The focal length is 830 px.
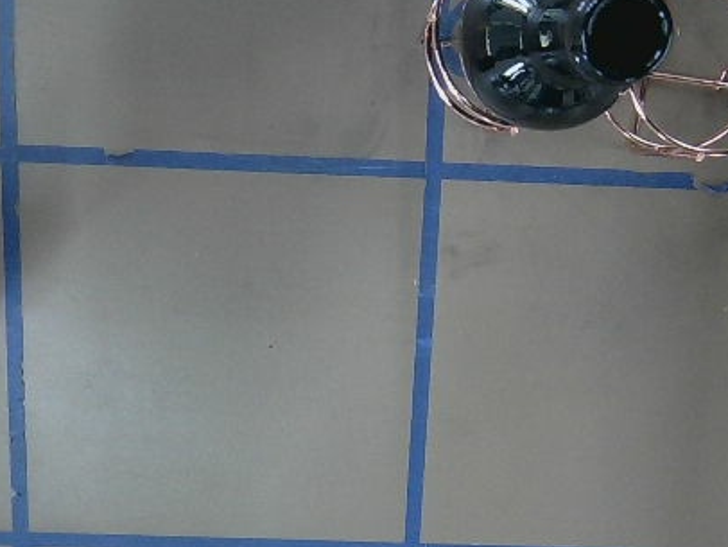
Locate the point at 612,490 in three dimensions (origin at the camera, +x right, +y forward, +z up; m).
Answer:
(0.156, 0.515, -0.136)

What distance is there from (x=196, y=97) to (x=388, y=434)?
23.0 centimetres

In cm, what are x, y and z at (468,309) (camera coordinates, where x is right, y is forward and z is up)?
(6.3, 49.9, -2.2)

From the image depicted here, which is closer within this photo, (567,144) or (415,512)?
(567,144)

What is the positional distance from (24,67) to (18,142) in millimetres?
42

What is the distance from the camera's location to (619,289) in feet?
1.627

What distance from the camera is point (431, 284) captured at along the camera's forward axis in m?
0.498

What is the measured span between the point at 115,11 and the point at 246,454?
27.0 cm

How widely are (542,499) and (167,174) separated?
0.302 m

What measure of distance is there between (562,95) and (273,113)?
218mm

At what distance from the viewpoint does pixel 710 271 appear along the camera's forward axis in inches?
19.42

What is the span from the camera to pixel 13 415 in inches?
20.28

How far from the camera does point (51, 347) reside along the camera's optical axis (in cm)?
50.8

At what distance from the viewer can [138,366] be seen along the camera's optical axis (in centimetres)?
50.9

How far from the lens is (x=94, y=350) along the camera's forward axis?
1.666 feet

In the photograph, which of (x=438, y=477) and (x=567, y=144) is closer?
(x=567, y=144)

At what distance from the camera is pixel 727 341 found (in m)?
0.500

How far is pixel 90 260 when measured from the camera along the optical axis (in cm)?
49.9

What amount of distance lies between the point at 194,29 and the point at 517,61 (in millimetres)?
237

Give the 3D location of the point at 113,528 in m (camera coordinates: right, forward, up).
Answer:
(-0.156, 0.525, -0.159)
